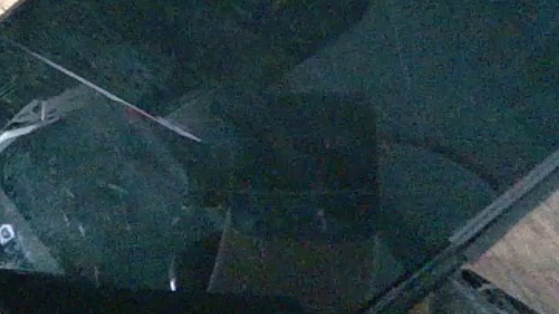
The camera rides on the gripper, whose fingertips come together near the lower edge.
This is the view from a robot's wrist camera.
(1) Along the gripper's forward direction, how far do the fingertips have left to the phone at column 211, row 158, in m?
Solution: 0.006 meters.
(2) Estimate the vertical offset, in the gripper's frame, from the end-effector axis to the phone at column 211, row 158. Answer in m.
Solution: 0.024 meters up.
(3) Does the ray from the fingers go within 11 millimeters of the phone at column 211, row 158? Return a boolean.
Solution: False
